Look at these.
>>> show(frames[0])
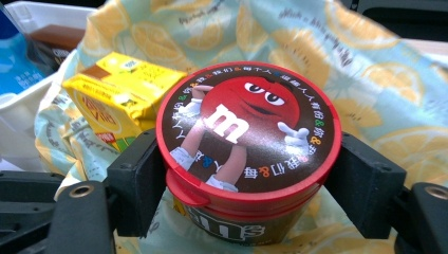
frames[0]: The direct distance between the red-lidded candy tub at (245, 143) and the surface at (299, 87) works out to 35 mm.
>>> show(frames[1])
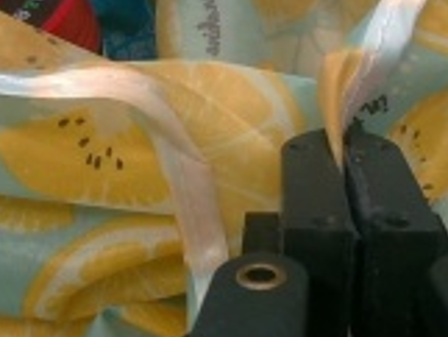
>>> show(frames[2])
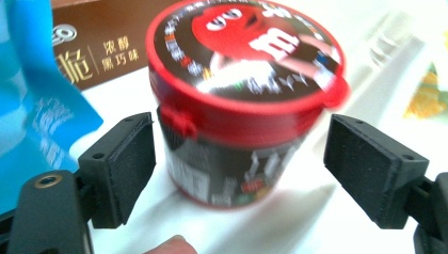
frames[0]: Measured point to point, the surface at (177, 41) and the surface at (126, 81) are 81 mm apart.
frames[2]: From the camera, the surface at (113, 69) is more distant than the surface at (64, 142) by 39 mm.
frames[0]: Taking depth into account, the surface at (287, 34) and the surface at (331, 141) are 93 mm apart.
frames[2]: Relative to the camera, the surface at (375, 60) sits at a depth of 102 mm.
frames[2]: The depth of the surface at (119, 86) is 158 mm.
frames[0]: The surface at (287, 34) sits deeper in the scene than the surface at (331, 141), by 69 mm.
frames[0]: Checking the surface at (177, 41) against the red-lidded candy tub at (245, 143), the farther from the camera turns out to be the surface at (177, 41).
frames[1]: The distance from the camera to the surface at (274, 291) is 69 mm.
